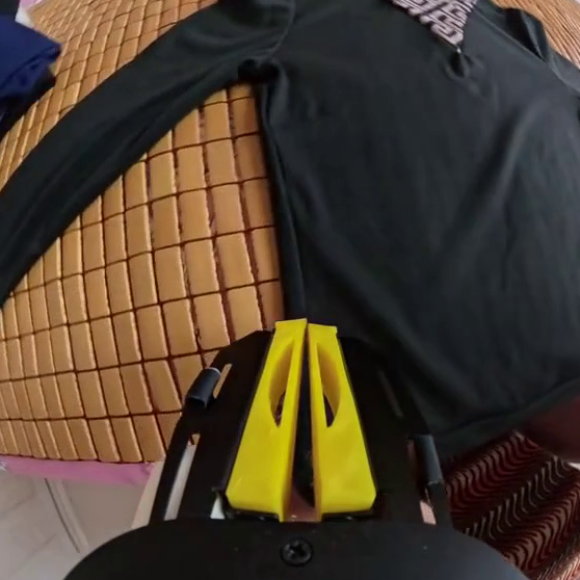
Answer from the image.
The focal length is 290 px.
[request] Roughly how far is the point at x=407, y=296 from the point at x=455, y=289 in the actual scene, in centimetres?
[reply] Approximately 5.1 cm.
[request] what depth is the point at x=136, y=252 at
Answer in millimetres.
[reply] Approximately 257 mm.
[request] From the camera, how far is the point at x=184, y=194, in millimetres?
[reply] Approximately 263 mm.
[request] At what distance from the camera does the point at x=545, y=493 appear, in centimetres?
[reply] Approximately 28.2 cm.
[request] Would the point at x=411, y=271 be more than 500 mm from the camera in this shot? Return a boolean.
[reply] False
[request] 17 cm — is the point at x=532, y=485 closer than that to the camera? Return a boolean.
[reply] False
